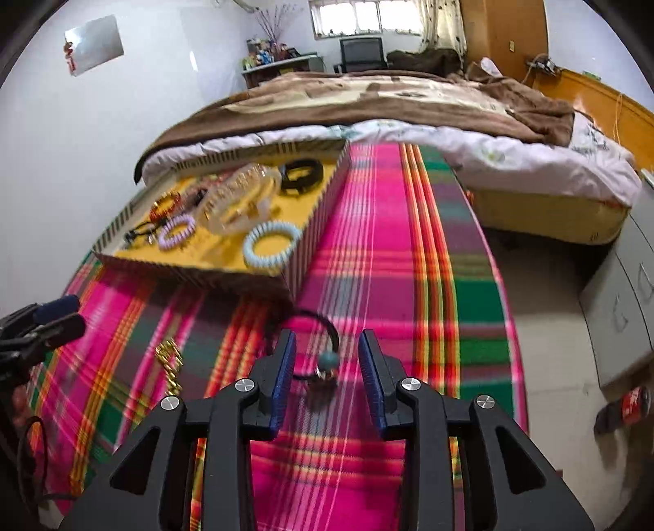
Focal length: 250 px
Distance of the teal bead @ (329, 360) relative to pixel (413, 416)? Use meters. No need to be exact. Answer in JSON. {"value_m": 0.07}
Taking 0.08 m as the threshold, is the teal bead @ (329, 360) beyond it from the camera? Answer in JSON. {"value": true}
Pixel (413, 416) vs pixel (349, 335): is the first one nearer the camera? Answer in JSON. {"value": true}
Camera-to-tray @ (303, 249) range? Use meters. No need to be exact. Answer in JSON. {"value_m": 0.18}
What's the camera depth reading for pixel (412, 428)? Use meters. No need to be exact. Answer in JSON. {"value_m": 0.06}
